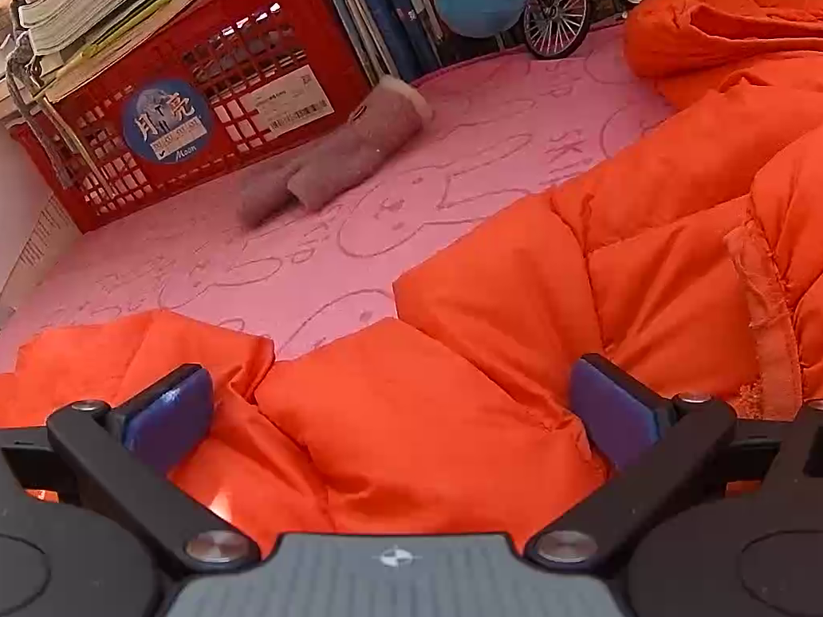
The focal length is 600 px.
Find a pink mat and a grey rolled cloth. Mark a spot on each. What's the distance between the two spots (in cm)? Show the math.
Pink mat: pixel (270, 263), depth: about 30.9 cm
Grey rolled cloth: pixel (334, 159), depth: about 34.5 cm
Offset across the image: about 6.6 cm
Depth offset = 34.5 - 30.9 = 3.6 cm
Straight-line distance = sqrt(offset across the image^2 + depth offset^2) = sqrt(6.6^2 + 3.6^2) = 7.5 cm
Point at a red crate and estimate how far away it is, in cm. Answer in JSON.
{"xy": [206, 96], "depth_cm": 46.1}
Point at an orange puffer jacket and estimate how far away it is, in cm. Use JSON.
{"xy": [797, 223], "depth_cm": 11.8}
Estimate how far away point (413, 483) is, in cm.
11.9
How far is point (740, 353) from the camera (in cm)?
11.5
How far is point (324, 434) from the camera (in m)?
0.13
